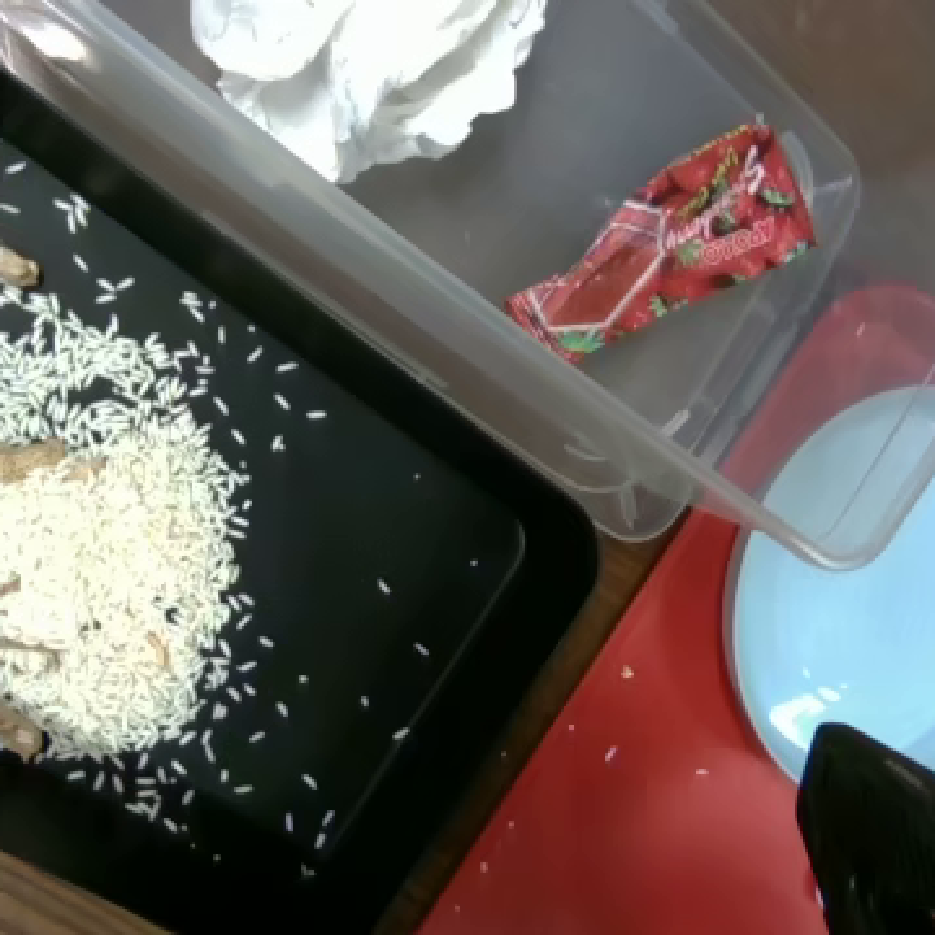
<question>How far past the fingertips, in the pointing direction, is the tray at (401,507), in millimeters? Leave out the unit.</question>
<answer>204</answer>
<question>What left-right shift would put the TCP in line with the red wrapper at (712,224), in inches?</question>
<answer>5 right</answer>
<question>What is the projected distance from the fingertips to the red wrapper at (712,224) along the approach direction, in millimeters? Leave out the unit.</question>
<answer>257</answer>
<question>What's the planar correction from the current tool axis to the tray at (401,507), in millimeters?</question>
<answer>1 right, then 77 down</answer>
